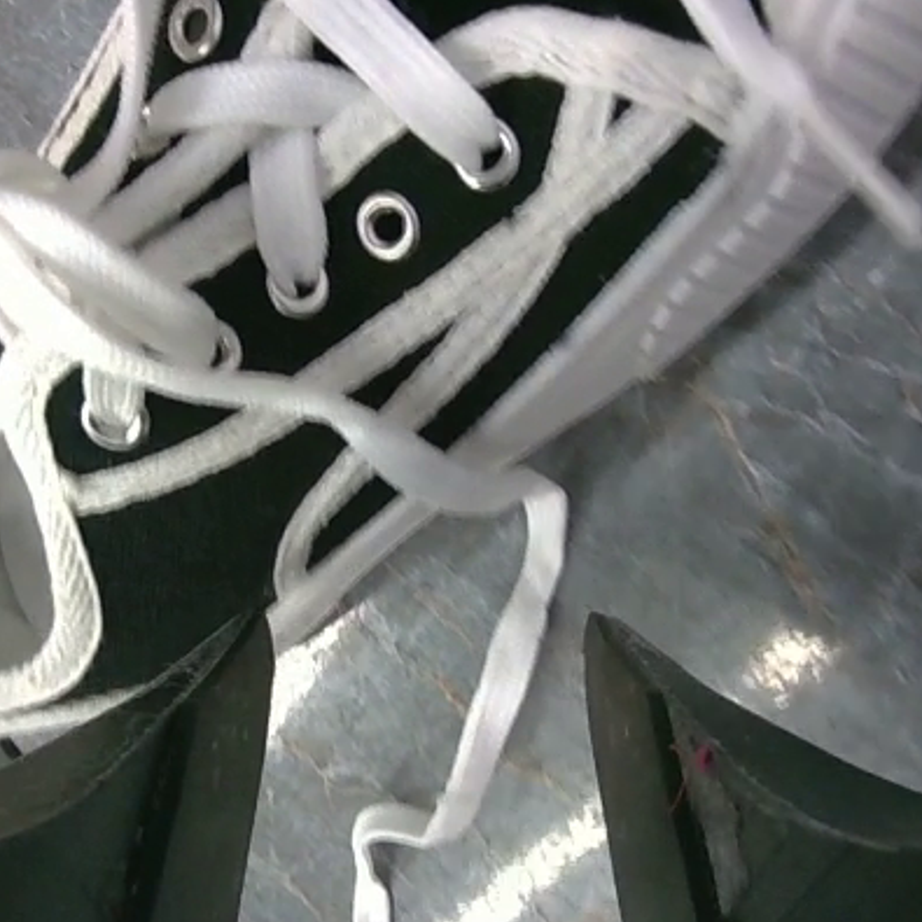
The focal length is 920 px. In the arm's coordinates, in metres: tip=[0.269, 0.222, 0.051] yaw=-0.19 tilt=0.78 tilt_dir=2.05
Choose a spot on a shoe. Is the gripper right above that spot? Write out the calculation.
Shoe: at (362, 220)
Where the gripper would land: (531, 571)
Error right in the picture: about -0.001 m
Error up in the picture: about 0.065 m
Picture right, in the arm's axes = (cos(yaw), sin(yaw)) = (cos(-0.19), sin(-0.19)) = (0.982, -0.189)
Picture up, in the arm's axes = (-sin(yaw), cos(yaw)) = (0.189, 0.982)
Move = error right * picture right + error up * picture up = -0.001 * (0.982, -0.189) + 0.065 * (0.189, 0.982) = (0.011, 0.064) m
New position = tip + move = (0.269, 0.222) + (0.011, 0.064) = (0.280, 0.286) m
Distance to move = sqrt(0.011^2 + 0.064^2) = 0.065 m
Lined up (within 0.02 m)? 0.065 >= 0.02, so no
